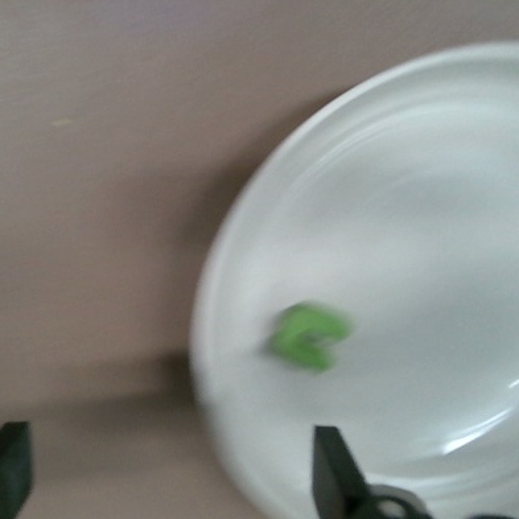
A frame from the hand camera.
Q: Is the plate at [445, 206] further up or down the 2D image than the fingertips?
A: up
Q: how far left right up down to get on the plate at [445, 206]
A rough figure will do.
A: 10 centimetres to the right / 7 centimetres up
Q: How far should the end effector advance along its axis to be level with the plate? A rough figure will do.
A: 4 centimetres
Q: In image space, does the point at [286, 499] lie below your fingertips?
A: yes
